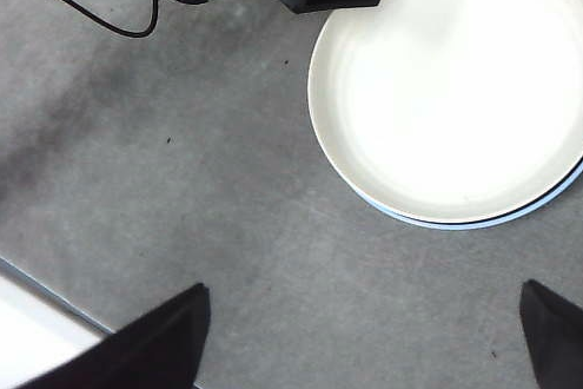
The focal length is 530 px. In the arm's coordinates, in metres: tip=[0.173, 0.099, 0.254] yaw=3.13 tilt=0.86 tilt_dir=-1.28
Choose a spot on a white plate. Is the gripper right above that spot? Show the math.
White plate: pixel (458, 93)
Spot straight below the gripper: (487, 378)
Gap right in the image ~ -0.002 m
Gap up in the image ~ 0.196 m
Image right, in the arm's axes = (cos(yaw), sin(yaw)) = (cos(3.13), sin(3.13)) = (-1.000, 0.012)
Image up, in the arm's axes = (-sin(yaw), cos(yaw)) = (-0.012, -1.000)
Move = gap right * image right + gap up * image up = -0.002 * (-1.000, 0.012) + 0.196 * (-0.012, -1.000) = (0.000, -0.196) m
Goal = tip + move = (0.173, 0.099) + (0.000, -0.196) = (0.173, -0.097) m
Distance to move = sqrt(0.000**2 + (-0.196)**2) = 0.196 m
Lined up (within 0.02 m)? 0.196 >= 0.02, so no
